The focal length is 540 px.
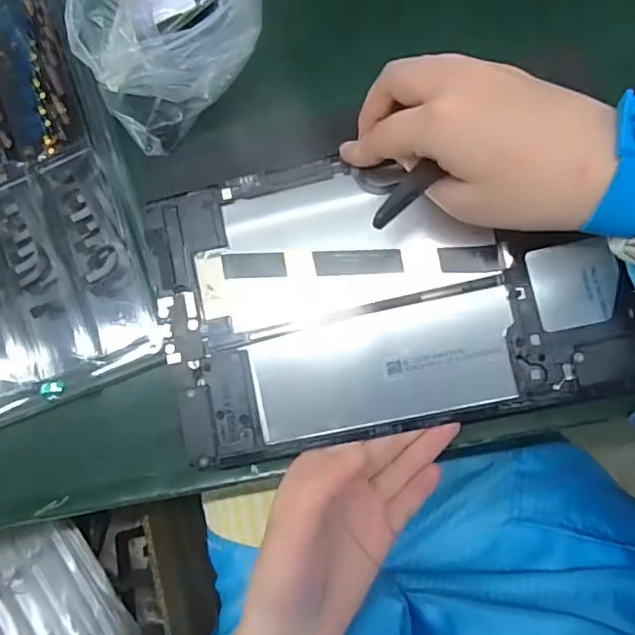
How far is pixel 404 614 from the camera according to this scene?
0.330m

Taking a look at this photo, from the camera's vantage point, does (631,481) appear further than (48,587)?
Yes

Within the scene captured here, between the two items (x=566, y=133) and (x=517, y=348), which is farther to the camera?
(x=517, y=348)

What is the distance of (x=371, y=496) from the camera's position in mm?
285

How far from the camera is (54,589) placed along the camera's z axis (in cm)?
57.3

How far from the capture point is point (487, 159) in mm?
219

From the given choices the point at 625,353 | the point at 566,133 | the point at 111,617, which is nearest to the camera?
the point at 566,133

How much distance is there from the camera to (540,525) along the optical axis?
0.390m

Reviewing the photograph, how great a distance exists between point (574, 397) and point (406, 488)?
9.5cm

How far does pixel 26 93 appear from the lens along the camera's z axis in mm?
333

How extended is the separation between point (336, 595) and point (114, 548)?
474 millimetres

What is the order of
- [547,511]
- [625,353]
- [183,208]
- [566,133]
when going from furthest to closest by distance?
[547,511] > [183,208] > [625,353] > [566,133]

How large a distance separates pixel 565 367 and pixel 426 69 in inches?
6.16

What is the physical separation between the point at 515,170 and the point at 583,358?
10.7 centimetres

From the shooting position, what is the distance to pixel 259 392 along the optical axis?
0.287 meters

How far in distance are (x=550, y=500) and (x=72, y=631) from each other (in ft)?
1.610

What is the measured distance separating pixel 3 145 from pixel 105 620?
47.0 centimetres

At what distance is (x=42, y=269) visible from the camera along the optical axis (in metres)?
0.326

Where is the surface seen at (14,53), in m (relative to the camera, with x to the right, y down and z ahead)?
(-0.194, -0.169, 0.338)

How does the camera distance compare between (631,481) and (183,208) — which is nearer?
(183,208)

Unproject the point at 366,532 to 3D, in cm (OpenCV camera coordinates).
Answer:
(2.5, 11.1, 28.2)

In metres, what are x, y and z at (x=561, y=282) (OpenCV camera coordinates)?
(0.122, -0.018, 0.276)

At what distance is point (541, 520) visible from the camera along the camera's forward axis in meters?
0.392
